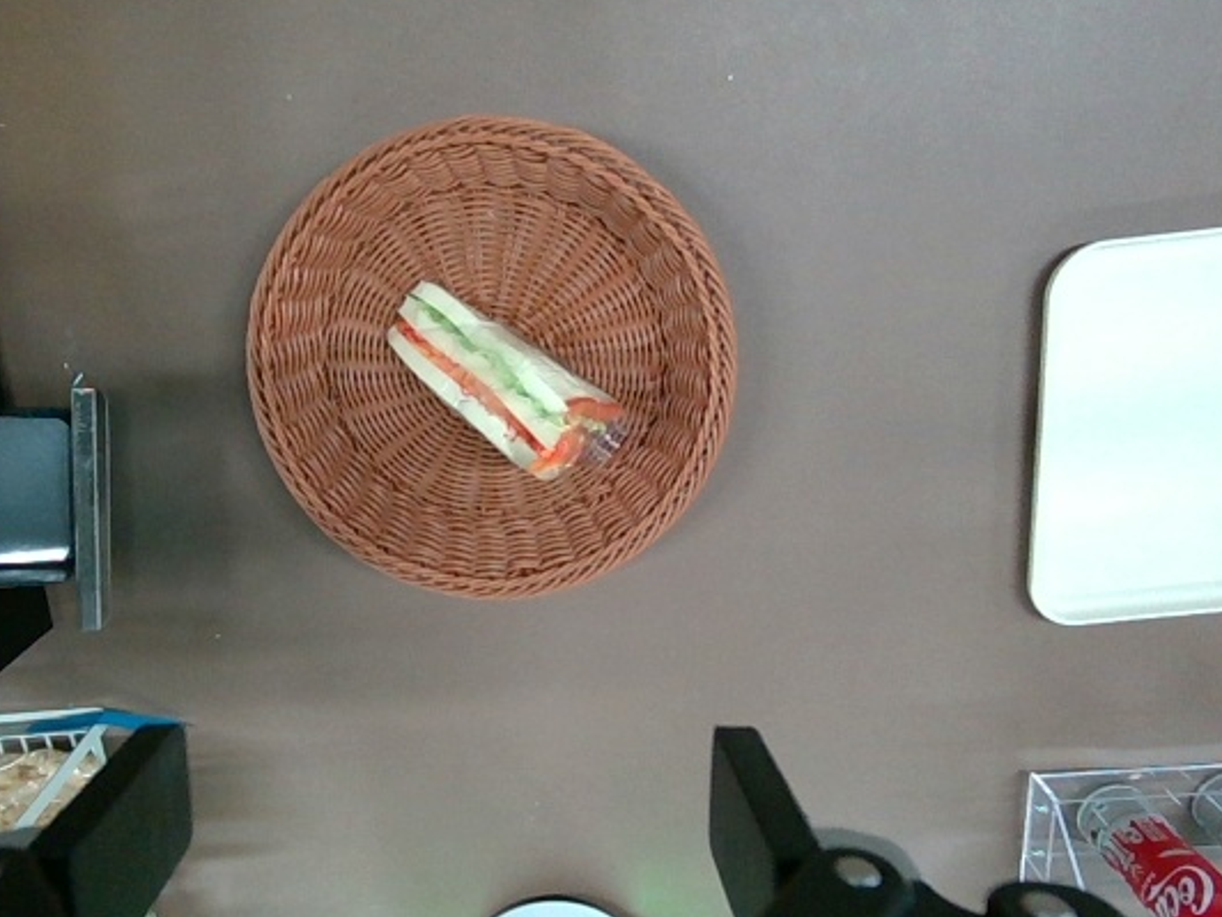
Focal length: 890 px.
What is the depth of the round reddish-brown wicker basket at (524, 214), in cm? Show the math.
Physical span ~ 28.9 cm
Edge pixels: (249, 357), (733, 357)
Span in the image = 733 - 249 = 484 px
Distance from the camera = focal length * physical span / span in the image = 890 * 28.9 / 484 = 53.1 cm
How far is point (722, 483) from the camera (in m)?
0.609
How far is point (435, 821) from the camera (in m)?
0.702
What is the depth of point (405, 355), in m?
0.542
